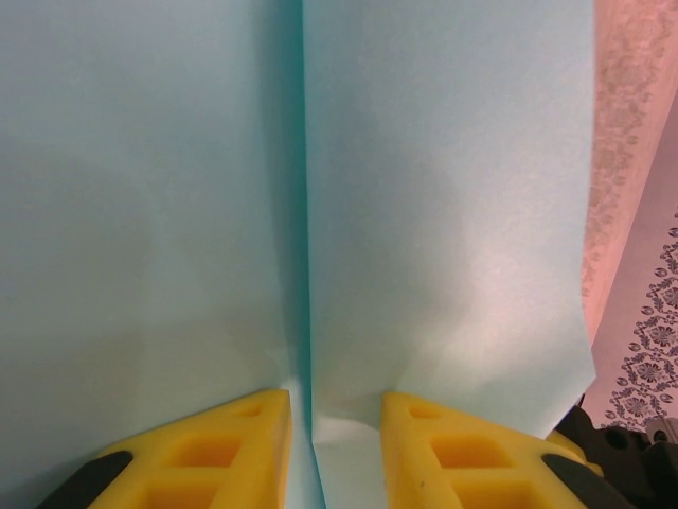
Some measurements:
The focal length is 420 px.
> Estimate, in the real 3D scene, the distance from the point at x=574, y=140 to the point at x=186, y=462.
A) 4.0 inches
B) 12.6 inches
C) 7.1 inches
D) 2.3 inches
A)
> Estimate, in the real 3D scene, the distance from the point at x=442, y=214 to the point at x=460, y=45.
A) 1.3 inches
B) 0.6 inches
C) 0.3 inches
A)
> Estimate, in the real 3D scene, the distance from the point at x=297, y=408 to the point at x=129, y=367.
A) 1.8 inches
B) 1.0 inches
A)
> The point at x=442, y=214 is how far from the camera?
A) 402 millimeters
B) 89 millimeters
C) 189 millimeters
B)
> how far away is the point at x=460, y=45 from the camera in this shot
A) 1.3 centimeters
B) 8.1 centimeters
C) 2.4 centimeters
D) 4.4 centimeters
B)
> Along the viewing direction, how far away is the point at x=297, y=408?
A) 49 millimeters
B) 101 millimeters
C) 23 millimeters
B)
